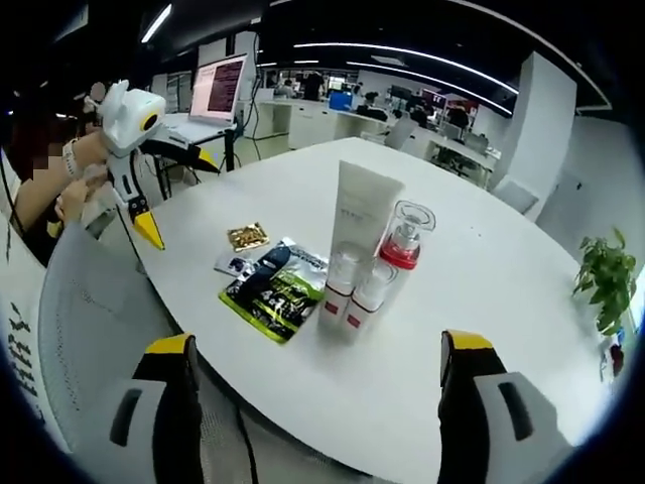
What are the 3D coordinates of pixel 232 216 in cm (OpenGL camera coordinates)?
(-18.1, 5.5, -41.4)

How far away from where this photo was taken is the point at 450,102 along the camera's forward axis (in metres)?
3.22

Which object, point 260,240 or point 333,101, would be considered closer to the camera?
point 260,240

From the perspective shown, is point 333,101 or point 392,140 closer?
point 392,140

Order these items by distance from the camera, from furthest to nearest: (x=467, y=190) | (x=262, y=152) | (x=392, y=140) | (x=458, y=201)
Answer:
(x=262, y=152) > (x=392, y=140) > (x=467, y=190) > (x=458, y=201)

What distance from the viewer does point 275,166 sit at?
634 millimetres

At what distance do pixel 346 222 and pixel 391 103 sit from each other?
195.31 inches

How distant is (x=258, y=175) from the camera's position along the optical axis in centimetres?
57.3

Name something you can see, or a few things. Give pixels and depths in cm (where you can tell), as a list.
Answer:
- dark green packet (272, 292): 28.4 cm
- potted plant (605, 277)
- gold sachet (247, 237): 36.9 cm
- tall white tube (358, 224): 19.4 cm

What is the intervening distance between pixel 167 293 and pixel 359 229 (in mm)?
286

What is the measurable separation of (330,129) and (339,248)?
2.65 metres

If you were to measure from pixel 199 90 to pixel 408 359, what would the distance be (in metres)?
0.98

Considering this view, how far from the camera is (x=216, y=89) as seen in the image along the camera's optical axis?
0.50 metres

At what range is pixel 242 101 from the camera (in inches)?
115.51

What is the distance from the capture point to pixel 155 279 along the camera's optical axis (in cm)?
26.8

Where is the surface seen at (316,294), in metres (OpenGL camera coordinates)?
(-0.004, -0.072, -0.290)

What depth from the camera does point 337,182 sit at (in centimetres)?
58.6

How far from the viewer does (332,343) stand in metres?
0.24
